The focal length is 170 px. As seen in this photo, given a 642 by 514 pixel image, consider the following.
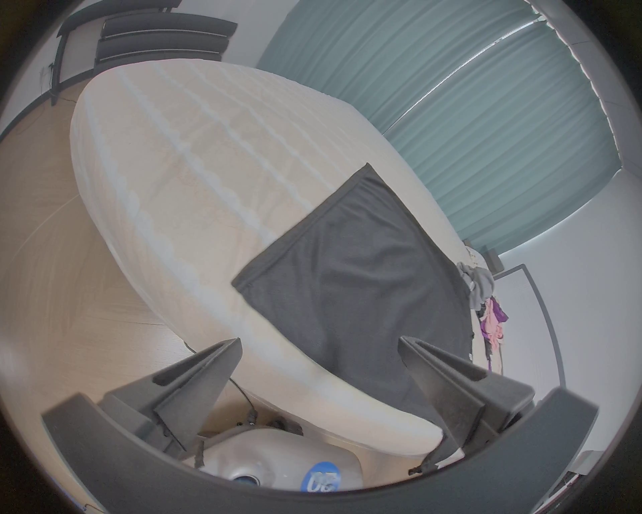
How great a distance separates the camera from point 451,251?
684 millimetres

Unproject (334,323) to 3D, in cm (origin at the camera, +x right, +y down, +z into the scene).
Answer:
(1.3, 6.1, 15.5)

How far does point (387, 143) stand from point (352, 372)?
1.307 metres

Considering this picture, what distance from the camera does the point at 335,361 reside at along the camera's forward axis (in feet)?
0.459

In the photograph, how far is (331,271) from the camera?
0.596ft

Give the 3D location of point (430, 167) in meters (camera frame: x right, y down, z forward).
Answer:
(0.989, -0.809, 1.296)

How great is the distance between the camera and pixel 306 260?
0.169 meters

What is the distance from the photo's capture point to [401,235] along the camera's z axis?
0.341m

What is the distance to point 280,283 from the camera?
0.144 m

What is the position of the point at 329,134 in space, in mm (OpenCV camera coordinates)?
(22, -310, 382)

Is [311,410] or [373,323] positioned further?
[373,323]

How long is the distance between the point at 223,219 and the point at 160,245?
2.27 inches

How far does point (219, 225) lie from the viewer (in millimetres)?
135

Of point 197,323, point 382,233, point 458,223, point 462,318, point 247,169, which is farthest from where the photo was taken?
point 458,223

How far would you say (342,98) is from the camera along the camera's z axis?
1.256 metres

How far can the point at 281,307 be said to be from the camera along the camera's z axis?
137mm

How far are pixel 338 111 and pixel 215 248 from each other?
0.808 meters

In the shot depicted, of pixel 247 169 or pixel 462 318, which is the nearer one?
pixel 247 169

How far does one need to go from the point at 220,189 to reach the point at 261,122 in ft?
0.587

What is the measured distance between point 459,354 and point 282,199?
498 millimetres

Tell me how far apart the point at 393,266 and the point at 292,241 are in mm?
175

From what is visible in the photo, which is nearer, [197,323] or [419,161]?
[197,323]

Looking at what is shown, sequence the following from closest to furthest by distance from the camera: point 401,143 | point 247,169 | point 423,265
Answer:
point 247,169 < point 423,265 < point 401,143
